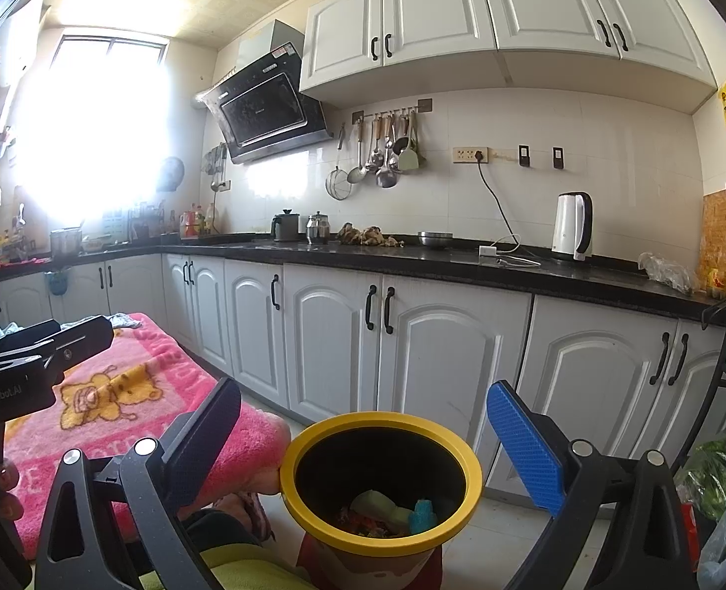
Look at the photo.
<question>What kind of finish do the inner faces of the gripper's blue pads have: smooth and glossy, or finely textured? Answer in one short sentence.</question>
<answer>The blue pads have a finely textured surface.</answer>
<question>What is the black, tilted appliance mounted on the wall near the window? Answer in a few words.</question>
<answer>A range hood</answer>
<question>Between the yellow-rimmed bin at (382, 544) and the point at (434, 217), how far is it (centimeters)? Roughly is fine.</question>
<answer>122 centimetres</answer>
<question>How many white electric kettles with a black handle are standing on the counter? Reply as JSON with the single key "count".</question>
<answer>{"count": 1}</answer>
